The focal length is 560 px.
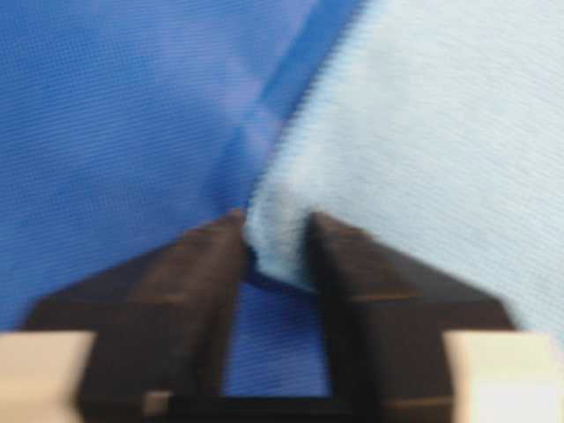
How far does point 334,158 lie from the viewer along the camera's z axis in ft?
0.520

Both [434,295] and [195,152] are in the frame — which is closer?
[434,295]

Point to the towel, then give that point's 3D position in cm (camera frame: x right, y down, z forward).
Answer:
[423, 132], at (4.3, -2.1, 15.9)

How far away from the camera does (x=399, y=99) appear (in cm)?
16.0

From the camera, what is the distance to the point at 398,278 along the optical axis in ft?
0.347

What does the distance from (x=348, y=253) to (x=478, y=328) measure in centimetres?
3.9

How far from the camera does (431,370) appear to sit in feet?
0.288

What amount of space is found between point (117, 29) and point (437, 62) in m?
0.095

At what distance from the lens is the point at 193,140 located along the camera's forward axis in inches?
6.42

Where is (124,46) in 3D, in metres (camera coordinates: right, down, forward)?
(-0.044, -0.049, 0.168)

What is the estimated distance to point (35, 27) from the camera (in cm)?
16.9

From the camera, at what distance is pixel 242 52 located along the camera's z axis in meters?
0.166

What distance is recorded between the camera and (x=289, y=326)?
155 millimetres

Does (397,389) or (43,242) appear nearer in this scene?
(397,389)

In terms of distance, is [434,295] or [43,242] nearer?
[434,295]

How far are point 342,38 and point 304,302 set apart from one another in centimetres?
7.7

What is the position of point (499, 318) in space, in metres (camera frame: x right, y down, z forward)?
(0.036, 0.018, 0.090)

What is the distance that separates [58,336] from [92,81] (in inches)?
3.92
